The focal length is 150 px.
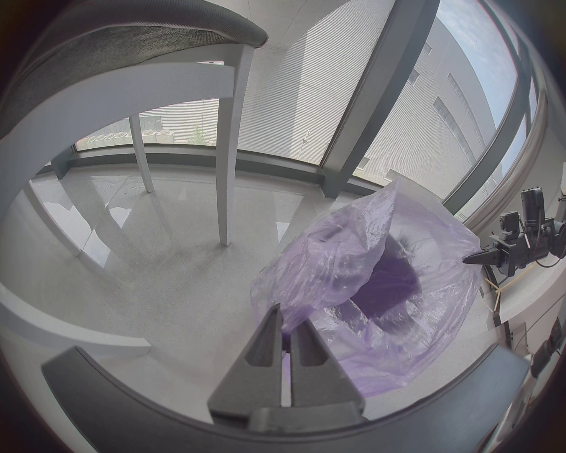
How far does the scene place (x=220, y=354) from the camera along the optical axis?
24.4 cm

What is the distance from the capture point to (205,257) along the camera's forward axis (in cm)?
36.9

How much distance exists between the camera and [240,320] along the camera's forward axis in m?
0.30

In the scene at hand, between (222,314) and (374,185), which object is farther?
(374,185)

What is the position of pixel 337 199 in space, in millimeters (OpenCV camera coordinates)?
(266, -133, 711)

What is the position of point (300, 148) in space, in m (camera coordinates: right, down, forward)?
(0.084, -0.361, 0.655)

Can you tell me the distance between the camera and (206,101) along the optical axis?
0.44 m

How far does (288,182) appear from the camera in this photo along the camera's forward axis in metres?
0.68

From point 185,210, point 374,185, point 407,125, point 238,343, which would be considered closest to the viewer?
point 238,343

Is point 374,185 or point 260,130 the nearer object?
point 260,130

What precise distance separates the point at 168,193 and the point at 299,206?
1.615 feet

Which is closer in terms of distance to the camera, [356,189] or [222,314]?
[222,314]

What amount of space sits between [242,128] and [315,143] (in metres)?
0.33

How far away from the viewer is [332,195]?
2.259 feet

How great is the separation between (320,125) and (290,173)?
0.25 metres

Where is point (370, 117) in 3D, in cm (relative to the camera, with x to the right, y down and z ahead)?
(29.9, -37.3, 40.6)

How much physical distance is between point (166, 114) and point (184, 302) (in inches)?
27.15

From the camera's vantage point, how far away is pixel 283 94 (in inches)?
18.08

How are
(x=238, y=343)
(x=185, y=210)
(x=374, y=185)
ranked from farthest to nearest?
(x=374, y=185) > (x=185, y=210) > (x=238, y=343)

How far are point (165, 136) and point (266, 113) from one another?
0.45 metres

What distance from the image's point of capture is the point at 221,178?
24.6cm

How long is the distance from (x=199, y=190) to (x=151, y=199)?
179mm

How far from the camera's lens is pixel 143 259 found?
30.6 centimetres
